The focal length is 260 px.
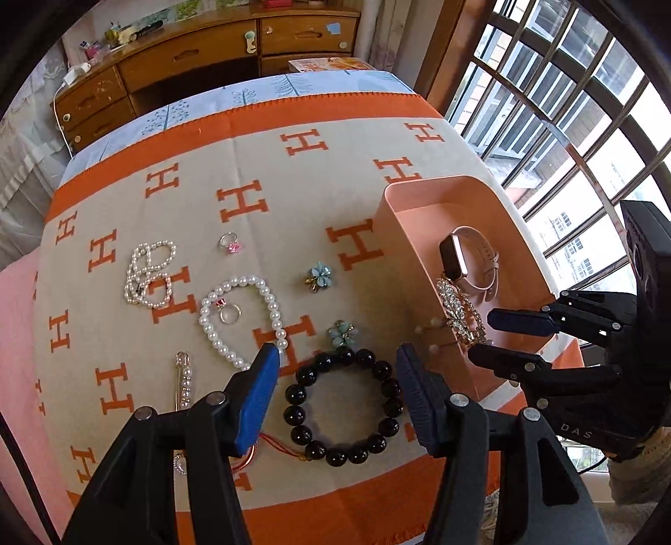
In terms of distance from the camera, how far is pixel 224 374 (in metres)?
0.17

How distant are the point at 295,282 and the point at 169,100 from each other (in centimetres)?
103.8

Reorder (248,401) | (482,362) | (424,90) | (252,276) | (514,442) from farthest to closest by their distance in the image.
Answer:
1. (424,90)
2. (252,276)
3. (482,362)
4. (248,401)
5. (514,442)

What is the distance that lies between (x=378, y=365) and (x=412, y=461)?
3.48 inches

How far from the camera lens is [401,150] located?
289mm

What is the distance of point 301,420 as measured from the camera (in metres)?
0.16

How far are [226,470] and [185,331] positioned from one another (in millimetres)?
164

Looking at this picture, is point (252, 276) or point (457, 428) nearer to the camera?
point (457, 428)

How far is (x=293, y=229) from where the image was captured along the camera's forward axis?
227mm

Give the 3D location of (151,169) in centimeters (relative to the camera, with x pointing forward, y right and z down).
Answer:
(24.4, -22.8, -13.2)

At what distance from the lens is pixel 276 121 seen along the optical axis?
0.29m

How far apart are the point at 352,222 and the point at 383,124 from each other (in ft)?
0.59

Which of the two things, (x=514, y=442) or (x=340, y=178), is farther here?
(x=340, y=178)

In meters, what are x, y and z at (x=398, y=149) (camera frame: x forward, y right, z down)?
(0.290, 0.077, -0.154)

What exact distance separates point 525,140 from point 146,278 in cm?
179.7

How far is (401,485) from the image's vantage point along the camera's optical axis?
149 millimetres

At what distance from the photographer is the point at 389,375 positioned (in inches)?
6.97

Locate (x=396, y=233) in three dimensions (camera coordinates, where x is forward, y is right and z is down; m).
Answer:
(0.192, 0.046, -0.030)

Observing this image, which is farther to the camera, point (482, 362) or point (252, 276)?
point (252, 276)

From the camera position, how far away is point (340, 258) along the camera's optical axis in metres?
0.22

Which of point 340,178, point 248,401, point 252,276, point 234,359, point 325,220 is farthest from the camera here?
point 340,178

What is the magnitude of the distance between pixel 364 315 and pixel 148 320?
0.19 metres

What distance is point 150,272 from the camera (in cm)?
19.3
